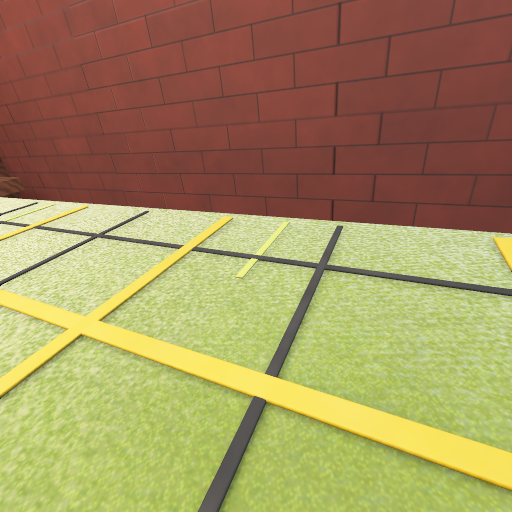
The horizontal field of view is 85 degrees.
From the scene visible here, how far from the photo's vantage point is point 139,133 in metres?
1.013

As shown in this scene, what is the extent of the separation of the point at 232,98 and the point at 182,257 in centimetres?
67.8

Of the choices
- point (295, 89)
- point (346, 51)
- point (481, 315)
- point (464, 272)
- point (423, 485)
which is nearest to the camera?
point (423, 485)

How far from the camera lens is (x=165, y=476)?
0.423 feet

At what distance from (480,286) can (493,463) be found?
0.468 feet

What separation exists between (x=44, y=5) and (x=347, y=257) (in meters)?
1.314

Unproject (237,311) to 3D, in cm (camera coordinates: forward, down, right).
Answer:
(22.7, 4.5, -1.5)

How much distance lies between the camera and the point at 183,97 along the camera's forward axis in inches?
34.53

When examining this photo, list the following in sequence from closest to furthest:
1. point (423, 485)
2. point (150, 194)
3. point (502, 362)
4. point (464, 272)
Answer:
point (423, 485) < point (502, 362) < point (464, 272) < point (150, 194)

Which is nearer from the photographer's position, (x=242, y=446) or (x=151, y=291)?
(x=242, y=446)

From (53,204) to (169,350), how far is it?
556mm

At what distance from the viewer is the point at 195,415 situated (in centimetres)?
15.3

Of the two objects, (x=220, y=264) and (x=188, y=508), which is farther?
(x=220, y=264)

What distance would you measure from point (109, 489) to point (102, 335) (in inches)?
4.31

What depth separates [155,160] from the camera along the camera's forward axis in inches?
40.96

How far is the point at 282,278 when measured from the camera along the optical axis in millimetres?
262

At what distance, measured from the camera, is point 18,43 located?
1.047m

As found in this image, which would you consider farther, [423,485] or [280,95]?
[280,95]

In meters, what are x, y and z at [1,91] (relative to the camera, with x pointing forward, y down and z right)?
(1.210, -0.710, -1.098)

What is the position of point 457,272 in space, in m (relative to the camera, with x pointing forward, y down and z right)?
(0.244, 0.014, 0.175)

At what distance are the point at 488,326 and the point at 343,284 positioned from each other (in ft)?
0.329

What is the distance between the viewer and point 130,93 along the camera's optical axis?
37.38 inches

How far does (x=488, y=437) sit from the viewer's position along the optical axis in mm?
130
